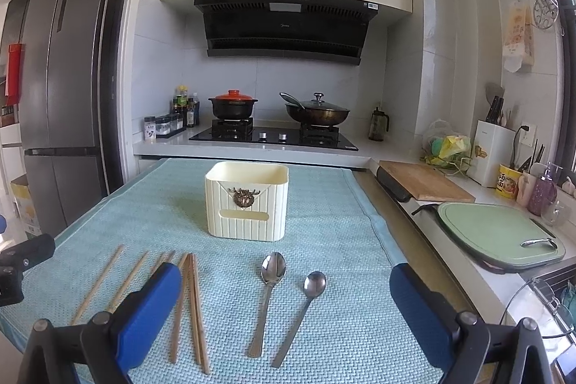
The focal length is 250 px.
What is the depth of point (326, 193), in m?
0.76
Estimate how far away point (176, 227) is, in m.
0.52
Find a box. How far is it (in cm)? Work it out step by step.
Location: (246, 194)
Edges: (205, 198), (287, 203)
Size in the image = √((287 - 205)² + (203 - 198)²) = 82 px
Real size ≈ 15.7 cm
Distance from the camera = focal length × real size / size in the image = 250 × 15.7 / 82 = 47.9 cm
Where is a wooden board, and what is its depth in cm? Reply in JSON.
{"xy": [426, 183], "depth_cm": 65.8}
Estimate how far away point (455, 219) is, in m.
0.46
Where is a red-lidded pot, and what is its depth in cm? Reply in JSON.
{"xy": [232, 105], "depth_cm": 114.5}
